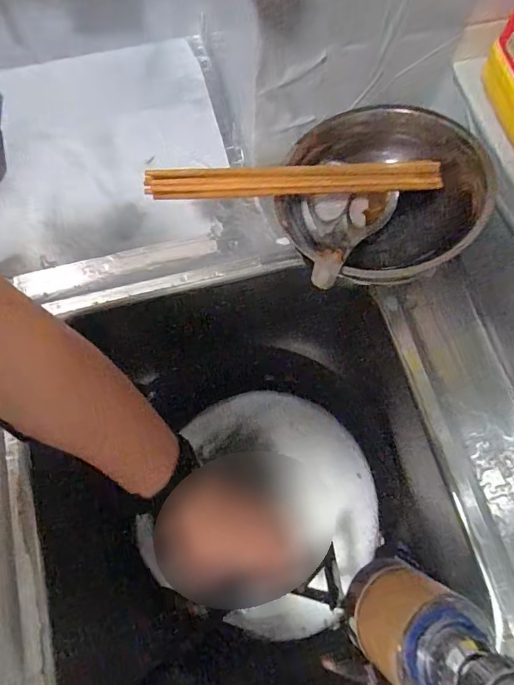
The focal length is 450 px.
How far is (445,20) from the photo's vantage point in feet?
1.230

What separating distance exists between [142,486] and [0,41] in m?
0.534

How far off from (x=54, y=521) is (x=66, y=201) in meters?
0.336

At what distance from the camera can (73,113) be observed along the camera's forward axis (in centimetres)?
55.3

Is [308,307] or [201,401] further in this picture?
[201,401]

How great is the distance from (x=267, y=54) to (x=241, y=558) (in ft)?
1.409

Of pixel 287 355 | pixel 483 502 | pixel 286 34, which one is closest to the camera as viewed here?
pixel 286 34

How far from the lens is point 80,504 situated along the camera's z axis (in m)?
0.426

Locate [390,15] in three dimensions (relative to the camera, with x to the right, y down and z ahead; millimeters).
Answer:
(105, -256, 356)

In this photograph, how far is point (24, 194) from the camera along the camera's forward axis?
1.665 ft

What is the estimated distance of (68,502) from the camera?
0.423 metres

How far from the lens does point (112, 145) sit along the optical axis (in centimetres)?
54.5

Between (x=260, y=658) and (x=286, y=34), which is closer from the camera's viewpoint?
(x=286, y=34)

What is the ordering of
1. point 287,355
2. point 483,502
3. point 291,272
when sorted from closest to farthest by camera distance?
point 483,502 < point 291,272 < point 287,355

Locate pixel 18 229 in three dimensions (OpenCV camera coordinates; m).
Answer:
(-0.259, -0.123, 0.494)

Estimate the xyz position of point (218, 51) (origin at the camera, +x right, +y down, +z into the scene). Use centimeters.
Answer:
(-4.7, -35.8, 55.8)

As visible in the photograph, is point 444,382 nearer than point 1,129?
Yes

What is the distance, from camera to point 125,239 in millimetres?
494

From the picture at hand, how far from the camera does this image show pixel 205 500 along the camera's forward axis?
1.384 feet

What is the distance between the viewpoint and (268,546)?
42.0cm

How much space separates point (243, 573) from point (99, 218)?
393mm

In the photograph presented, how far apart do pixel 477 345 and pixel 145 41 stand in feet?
1.786

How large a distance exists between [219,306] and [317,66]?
246 millimetres
